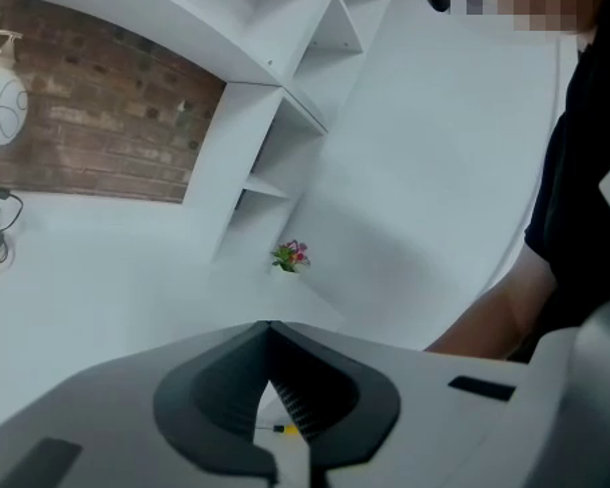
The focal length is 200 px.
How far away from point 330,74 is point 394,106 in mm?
296

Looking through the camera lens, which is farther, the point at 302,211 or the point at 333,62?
the point at 302,211

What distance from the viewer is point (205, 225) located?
0.534m

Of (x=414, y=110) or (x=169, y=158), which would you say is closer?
(x=169, y=158)

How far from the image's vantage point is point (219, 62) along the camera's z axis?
1.094ft

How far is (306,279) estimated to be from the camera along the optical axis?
3.098 feet

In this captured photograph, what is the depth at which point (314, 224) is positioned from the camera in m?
0.903

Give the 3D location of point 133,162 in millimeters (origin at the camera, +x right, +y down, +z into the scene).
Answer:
(-519, -241, 446)

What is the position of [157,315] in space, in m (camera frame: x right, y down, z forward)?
(-0.272, 0.146, 0.315)

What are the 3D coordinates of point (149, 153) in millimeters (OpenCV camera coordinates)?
(-480, -279, 473)

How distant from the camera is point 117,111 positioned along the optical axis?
0.325 meters

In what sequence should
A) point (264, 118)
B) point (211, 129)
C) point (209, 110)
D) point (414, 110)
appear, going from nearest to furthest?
point (264, 118) → point (211, 129) → point (209, 110) → point (414, 110)

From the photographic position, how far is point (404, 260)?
762 mm

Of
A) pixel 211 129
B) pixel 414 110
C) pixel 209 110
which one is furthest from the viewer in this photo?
pixel 414 110

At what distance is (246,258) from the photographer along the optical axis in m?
0.682

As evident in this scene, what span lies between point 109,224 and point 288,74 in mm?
632

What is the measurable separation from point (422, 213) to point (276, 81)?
0.659 meters

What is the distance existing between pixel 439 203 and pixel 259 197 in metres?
0.686

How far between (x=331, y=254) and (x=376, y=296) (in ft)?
0.827

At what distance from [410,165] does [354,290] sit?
54.0 centimetres

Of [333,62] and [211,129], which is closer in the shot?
[211,129]

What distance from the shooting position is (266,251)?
0.793m

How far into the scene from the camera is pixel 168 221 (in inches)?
21.68
